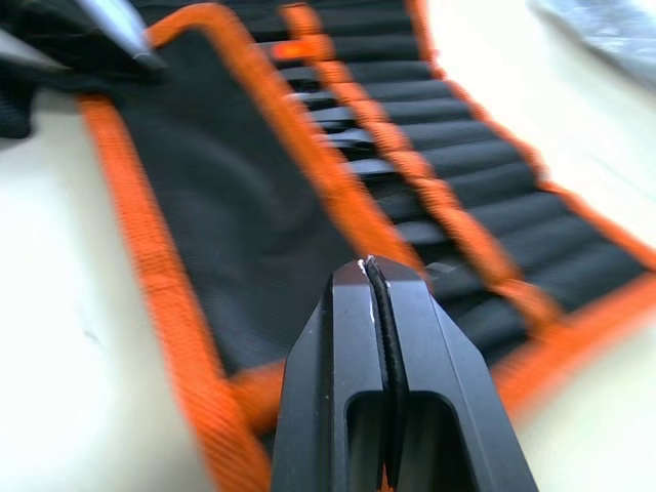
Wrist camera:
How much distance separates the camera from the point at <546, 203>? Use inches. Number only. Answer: 6.4
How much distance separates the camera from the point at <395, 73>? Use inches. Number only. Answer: 7.7
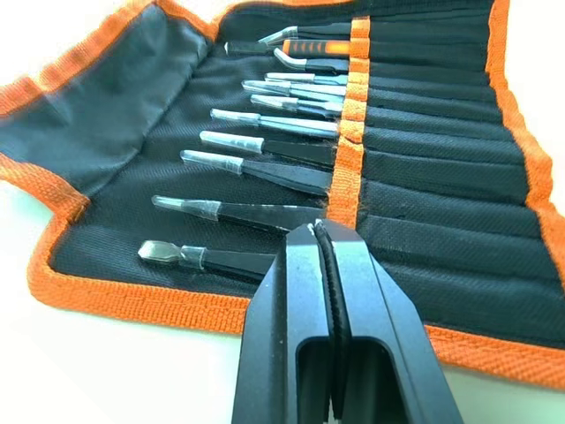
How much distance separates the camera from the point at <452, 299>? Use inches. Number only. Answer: 3.8
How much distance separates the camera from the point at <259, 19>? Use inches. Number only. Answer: 8.4
